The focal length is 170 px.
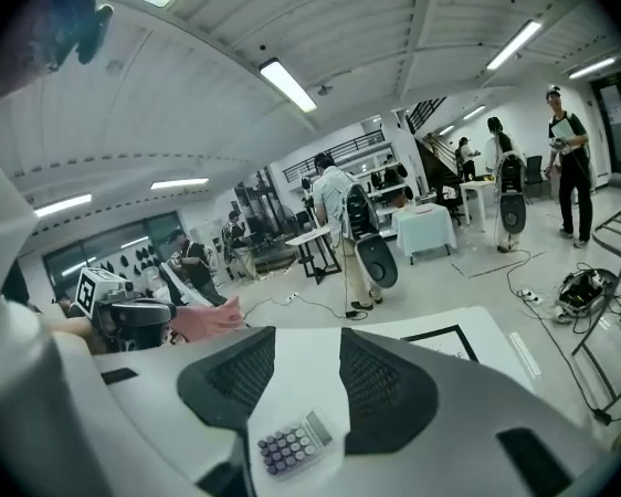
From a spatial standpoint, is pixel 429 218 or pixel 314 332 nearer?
pixel 314 332

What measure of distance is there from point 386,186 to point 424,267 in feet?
5.69

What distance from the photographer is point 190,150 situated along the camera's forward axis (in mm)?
2325

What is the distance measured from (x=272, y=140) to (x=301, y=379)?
4.24m

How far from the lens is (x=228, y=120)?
6.820ft

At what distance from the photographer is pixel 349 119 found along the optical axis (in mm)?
3069

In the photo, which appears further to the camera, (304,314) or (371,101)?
(371,101)

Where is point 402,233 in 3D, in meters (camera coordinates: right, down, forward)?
(1.166, -0.190, 1.946)

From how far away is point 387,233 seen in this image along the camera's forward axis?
3226 mm

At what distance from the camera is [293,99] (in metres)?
1.69

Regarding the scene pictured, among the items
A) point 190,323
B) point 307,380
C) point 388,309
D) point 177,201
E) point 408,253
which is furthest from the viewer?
point 177,201

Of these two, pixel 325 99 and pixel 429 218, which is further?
pixel 325 99

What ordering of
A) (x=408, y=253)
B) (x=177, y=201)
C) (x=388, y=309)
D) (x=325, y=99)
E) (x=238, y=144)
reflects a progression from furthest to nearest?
(x=177, y=201) → (x=238, y=144) → (x=325, y=99) → (x=408, y=253) → (x=388, y=309)

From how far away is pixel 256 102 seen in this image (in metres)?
1.92

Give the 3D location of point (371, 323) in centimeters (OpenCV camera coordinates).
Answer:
(58.7, 71.6, 146.7)

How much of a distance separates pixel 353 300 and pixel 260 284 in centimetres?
236.3

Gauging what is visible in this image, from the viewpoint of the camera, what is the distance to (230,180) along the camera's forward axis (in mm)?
4374

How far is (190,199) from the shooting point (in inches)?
167.89

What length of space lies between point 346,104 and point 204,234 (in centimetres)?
469.8

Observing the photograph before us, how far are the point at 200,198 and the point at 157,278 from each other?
277.0 cm

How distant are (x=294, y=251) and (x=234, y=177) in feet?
8.98

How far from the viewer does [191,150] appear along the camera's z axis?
233.4 cm

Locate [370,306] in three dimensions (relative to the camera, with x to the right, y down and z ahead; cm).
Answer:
(63.5, 61.4, 165.1)
